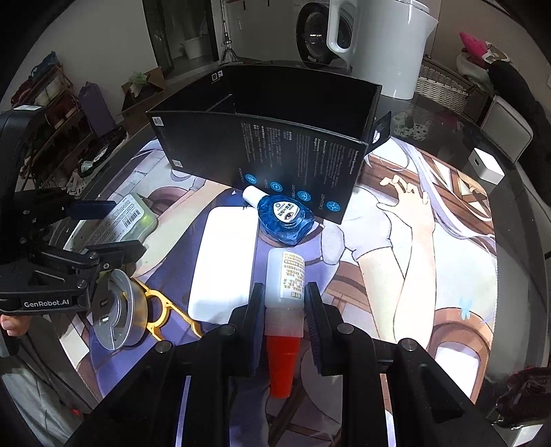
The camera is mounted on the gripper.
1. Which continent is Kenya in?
Kenya is in Africa.
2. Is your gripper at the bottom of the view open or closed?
It is partly open, with its two fingers apart.
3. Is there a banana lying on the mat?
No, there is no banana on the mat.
4. The printed mat near x=430, y=258 farther than the round metal tin near x=115, y=309 by, in centimetres? Round it.
4 cm
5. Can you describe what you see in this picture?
Two black grippers are working over a table covered with an illustrated mat, with an open black box and several small items such as a white bottle and something with yellow handles on it.
